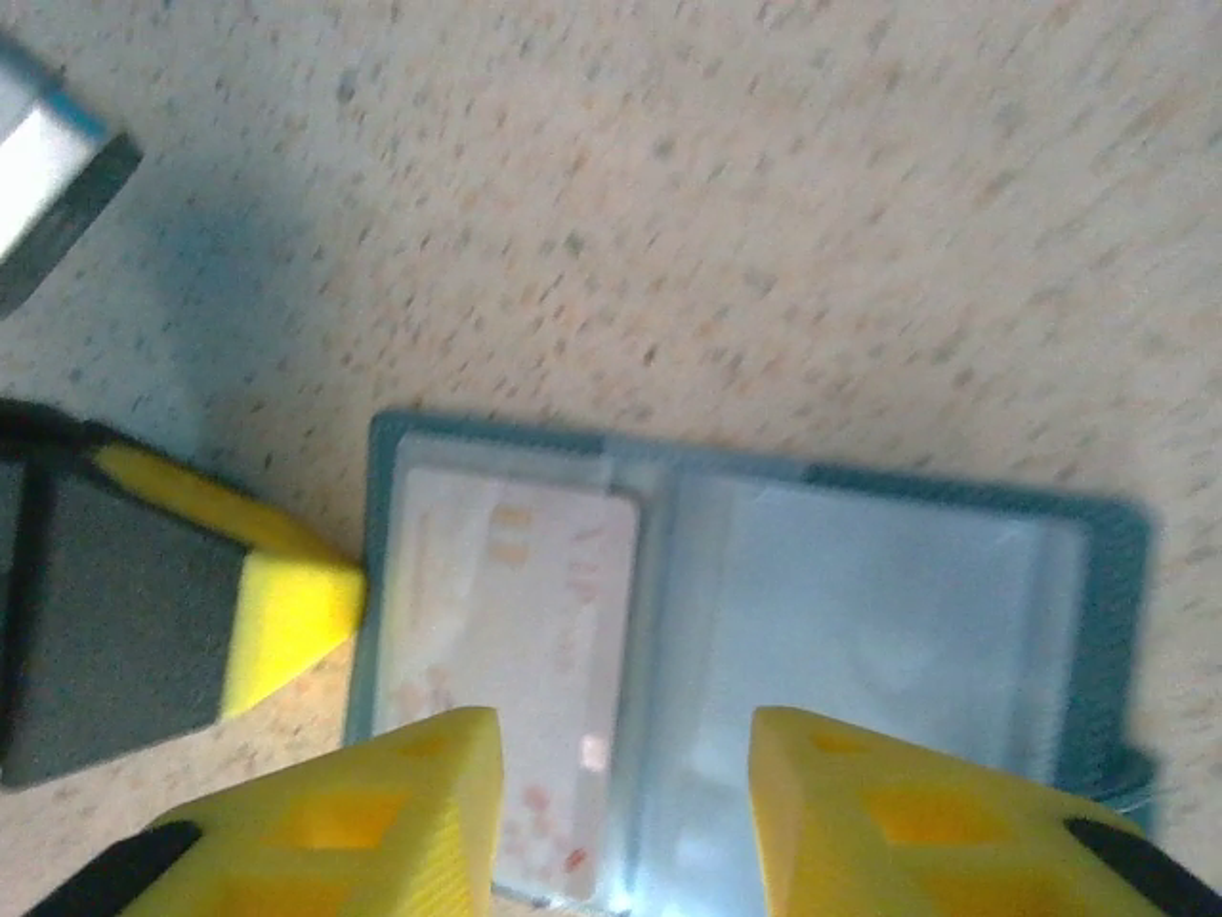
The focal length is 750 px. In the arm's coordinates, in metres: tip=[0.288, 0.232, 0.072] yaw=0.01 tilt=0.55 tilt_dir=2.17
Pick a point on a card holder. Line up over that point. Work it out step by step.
Card holder: at (860, 612)
Going straight down, the gripper lands at: (716, 639)
Gap right in the picture ≈ 0.026 m
Gap up in the picture ≈ 0.006 m
Picture right, in the arm's axes = (cos(yaw), sin(yaw)) = (cos(0.01), sin(0.01)) = (1.000, 0.010)
Picture up, in the arm's axes = (-sin(yaw), cos(yaw)) = (-0.010, 1.000)
Move = gap right × picture right + gap up × picture up = 0.026 × (1.000, 0.010) + 0.006 × (-0.010, 1.000) = (0.026, 0.006) m
Goal = tip + move = (0.288, 0.232) + (0.026, 0.006) = (0.314, 0.238) m
Length of the move = √(0.026² + 0.006²) = 0.027 m
Lined up before moving (within 0.02 m)? 0.027 ≥ 0.02, so no
